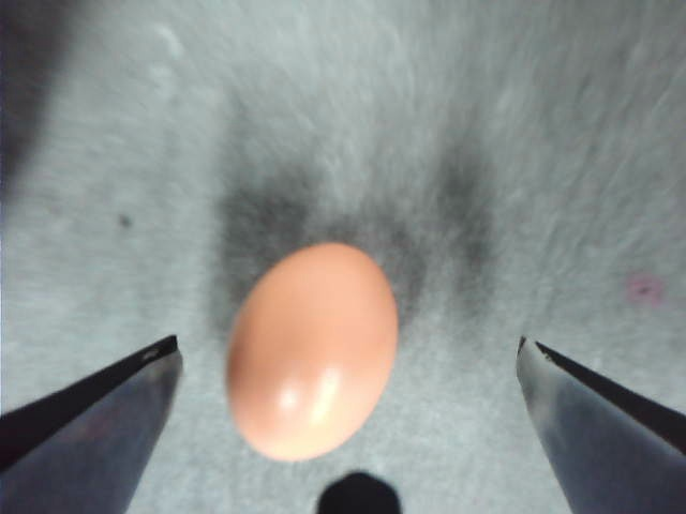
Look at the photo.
Q: How broad is the egg? Give it in mm. Reply in plain English.
A: The real-world width of the egg is close to 43 millimeters.
